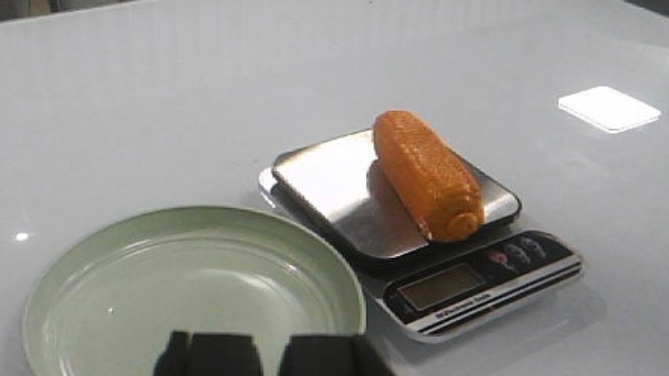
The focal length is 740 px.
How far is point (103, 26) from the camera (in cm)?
85.7
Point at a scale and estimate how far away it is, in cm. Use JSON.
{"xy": [442, 290], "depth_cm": 45.9}
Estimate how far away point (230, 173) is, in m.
0.608
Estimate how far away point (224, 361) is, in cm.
10.2
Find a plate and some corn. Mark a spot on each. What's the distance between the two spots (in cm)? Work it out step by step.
Plate: at (192, 267), depth ≈ 49.5 cm
Corn: at (435, 187), depth ≈ 45.8 cm
Difference across the image ≈ 16.2 cm
Depth difference = 49.5 - 45.8 = 3.7 cm
Total distance = √(difference across the image² + depth difference²) = √(16.2² + 3.7²) = 16.6 cm
